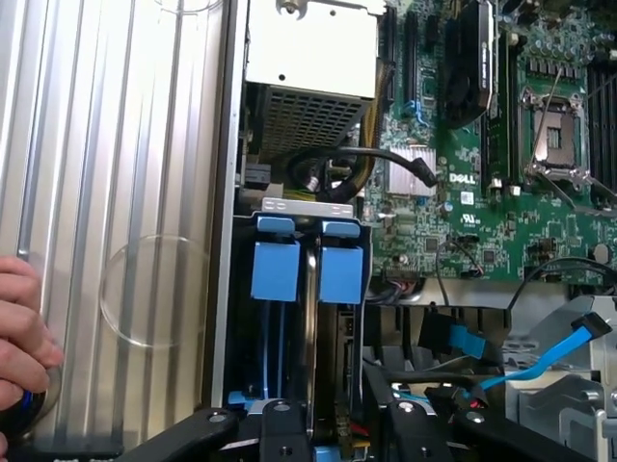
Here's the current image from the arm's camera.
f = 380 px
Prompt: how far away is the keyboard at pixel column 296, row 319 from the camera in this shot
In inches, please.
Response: not in view

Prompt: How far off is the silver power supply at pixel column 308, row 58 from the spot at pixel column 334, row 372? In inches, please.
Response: 5.9 inches

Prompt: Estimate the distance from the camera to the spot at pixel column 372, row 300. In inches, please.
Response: 12.2 inches

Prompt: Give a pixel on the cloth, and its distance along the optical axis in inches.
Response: cloth not visible

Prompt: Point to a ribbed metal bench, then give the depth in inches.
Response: column 126, row 144, 12.7 inches

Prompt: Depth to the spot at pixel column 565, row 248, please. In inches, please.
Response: 14.5 inches

